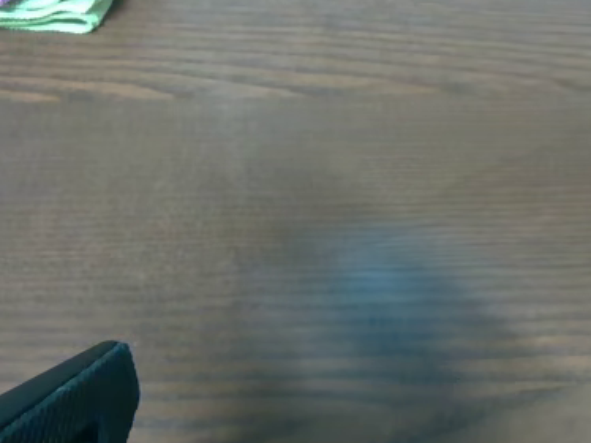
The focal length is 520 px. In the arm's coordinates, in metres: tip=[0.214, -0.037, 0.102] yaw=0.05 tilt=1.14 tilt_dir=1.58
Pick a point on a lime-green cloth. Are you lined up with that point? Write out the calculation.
Lime-green cloth: at (70, 8)
Where the gripper would land if lowered straight down: below the picture
Offset right in the picture ≈ -0.173 m
Offset up in the picture ≈ 0.245 m
Picture right, in the arm's axes = (cos(yaw), sin(yaw)) = (cos(0.05), sin(0.05)) = (0.999, 0.050)
Picture up, in the arm's axes = (-sin(yaw), cos(yaw)) = (-0.050, 0.999)
Move = offset right × picture right + offset up × picture up = -0.173 × (0.999, 0.050) + 0.245 × (-0.050, 0.999) = (-0.185, 0.236) m
Goal = tip + move = (0.214, -0.037) + (-0.185, 0.236) = (0.029, 0.199) m
Length of the move = √((-0.185)² + 0.236²) = 0.300 m
Lined up (within 0.02 m)? 0.300 ≥ 0.02, so no
